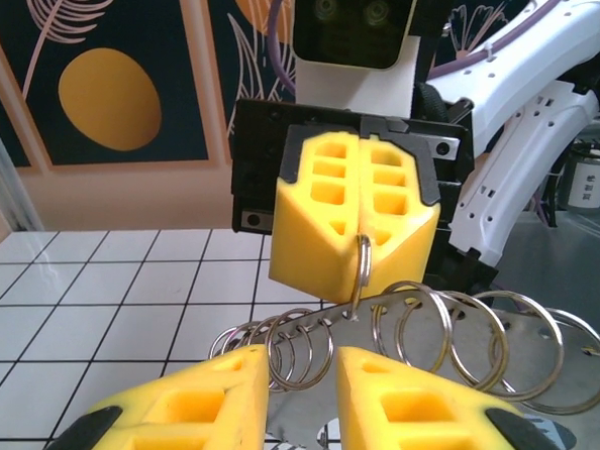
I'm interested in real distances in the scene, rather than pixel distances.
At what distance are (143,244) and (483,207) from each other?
22.17 inches

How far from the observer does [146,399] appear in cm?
6.7

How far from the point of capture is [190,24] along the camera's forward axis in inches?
24.25

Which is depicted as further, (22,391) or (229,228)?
(229,228)

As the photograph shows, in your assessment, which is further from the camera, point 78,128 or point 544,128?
point 78,128

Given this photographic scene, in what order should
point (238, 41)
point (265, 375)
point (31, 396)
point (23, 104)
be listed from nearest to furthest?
point (265, 375) → point (31, 396) → point (238, 41) → point (23, 104)

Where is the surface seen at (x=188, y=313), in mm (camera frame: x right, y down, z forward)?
(-161, 127, 575)

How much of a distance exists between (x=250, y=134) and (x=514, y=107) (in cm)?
26.3

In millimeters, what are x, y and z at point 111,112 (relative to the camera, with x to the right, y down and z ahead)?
(-334, -200, 699)

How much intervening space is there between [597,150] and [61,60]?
92.8cm

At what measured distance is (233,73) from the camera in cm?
65.7

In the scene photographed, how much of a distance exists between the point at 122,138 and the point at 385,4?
69.5 cm

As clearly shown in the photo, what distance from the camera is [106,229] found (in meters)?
0.833

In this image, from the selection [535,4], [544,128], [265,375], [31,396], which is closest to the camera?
[265,375]

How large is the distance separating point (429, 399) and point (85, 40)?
0.749 m

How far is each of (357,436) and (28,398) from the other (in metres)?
0.553

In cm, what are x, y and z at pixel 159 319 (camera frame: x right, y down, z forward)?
(-20.1, 13.5, 56.8)

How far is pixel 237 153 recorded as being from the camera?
0.560ft

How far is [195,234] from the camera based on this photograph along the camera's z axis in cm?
73.5

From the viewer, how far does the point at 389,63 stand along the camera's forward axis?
148 millimetres

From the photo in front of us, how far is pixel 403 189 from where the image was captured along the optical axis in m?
0.125

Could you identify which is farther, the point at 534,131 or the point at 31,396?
the point at 31,396

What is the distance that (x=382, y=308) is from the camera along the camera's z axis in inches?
4.42
